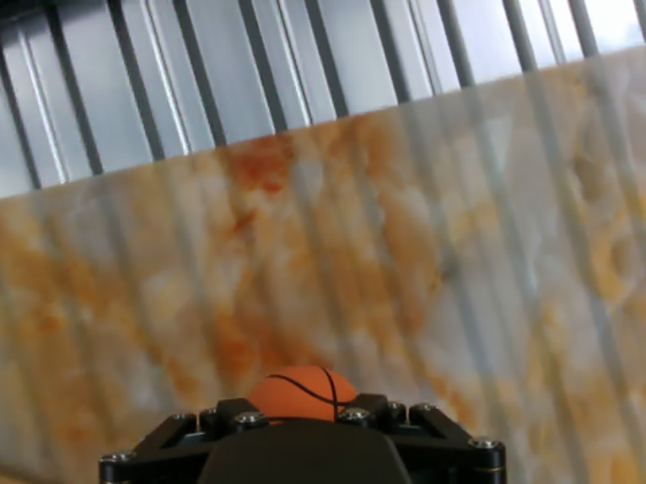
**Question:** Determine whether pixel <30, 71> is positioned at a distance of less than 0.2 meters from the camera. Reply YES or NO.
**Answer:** NO.

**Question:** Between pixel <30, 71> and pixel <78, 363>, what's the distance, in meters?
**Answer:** Approx. 0.186 meters.

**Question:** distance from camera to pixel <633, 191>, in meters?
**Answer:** Approx. 0.387 meters.

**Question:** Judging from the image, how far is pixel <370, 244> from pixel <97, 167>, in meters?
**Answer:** Approx. 0.179 meters.

